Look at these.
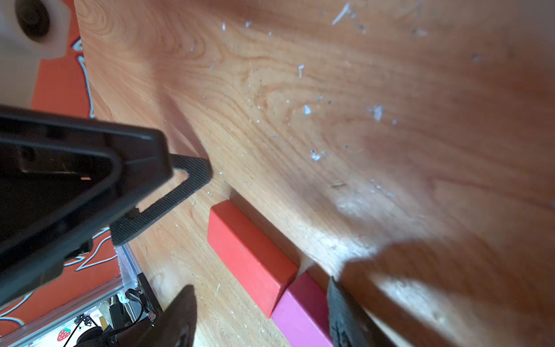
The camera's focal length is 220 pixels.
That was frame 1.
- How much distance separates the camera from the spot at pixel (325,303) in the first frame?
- About 10.3 centimetres.
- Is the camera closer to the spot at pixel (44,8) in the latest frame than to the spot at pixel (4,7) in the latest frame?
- No.
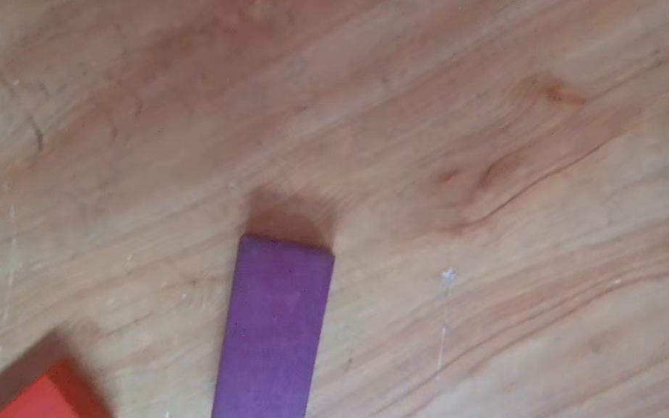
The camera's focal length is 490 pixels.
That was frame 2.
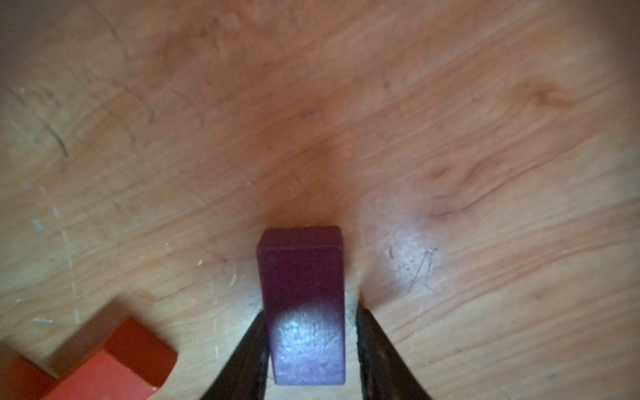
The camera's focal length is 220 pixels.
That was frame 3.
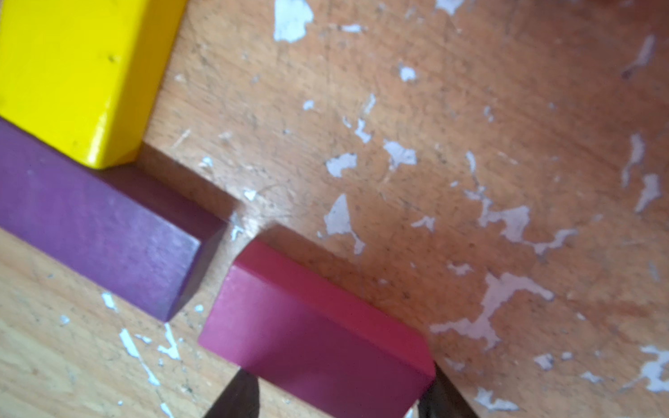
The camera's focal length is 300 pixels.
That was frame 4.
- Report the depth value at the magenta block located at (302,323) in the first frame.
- About 10.0 centimetres.
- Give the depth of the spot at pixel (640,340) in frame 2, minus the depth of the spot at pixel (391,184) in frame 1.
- 8.5 centimetres.
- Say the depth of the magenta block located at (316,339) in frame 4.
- About 8.2 centimetres.
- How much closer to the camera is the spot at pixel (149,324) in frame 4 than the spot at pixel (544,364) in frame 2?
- 5.8 centimetres.
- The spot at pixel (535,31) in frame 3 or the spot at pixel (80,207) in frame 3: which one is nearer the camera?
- The spot at pixel (535,31) in frame 3.
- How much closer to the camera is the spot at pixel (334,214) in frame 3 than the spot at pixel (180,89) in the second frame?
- 7.2 centimetres.
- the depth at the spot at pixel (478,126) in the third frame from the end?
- About 16.3 centimetres.
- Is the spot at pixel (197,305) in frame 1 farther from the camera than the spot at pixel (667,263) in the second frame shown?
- Yes.
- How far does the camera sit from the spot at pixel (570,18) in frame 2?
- About 16.4 centimetres.
